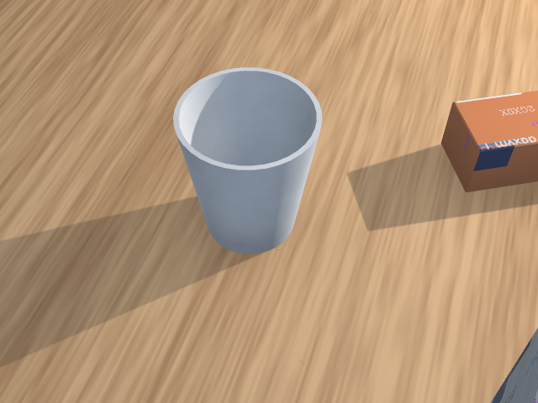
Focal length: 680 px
1. Please identify which of the spot at (392, 28) and the cup seen at (248, 135) is nearest the camera.
The cup seen at (248, 135).
2. How far off is the spot at (241, 84) from whoever took this picture, in cm? A rough figure will do.
About 40 cm.
3. Tell me the distance from the viewpoint to the spot at (463, 114). I need it in cm. A rough figure will do.
About 44 cm.
4. The spot at (455, 170) is how far from the camera, in cm? A rough figure will do.
About 46 cm.
5. From the camera, how far is the spot at (300, 113), in cm? A rough figure will do.
About 39 cm.
6. Does the spot at (491, 162) fall at a range of less than 100 cm from the camera?
Yes.
